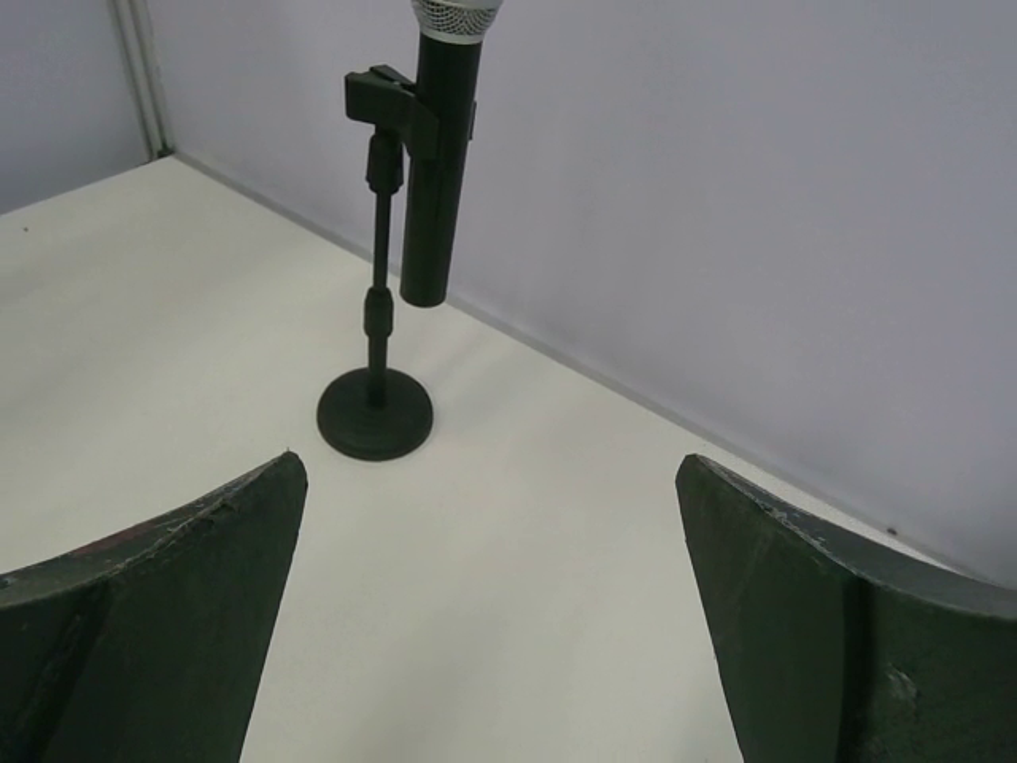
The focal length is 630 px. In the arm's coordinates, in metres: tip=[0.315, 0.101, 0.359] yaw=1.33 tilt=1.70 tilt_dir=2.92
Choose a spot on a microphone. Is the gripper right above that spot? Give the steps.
Microphone: at (453, 24)
Spot straight below the gripper: below the image
Gap right in the image ≈ -0.030 m
Gap up in the image ≈ 0.272 m
Image right, in the arm's axes = (cos(yaw), sin(yaw)) = (cos(1.33), sin(1.33)) = (0.238, 0.971)
Image up, in the arm's axes = (-sin(yaw), cos(yaw)) = (-0.971, 0.238)
Move = gap right * image right + gap up * image up = -0.030 * (0.238, 0.971) + 0.272 * (-0.971, 0.238) = (-0.271, 0.036) m
Goal = tip + move = (0.315, 0.101) + (-0.271, 0.036) = (0.044, 0.137) m
Distance to move = sqrt((-0.271)^2 + 0.036^2) = 0.273 m
Lined up (within 0.02 m)? 0.273 >= 0.02, so no
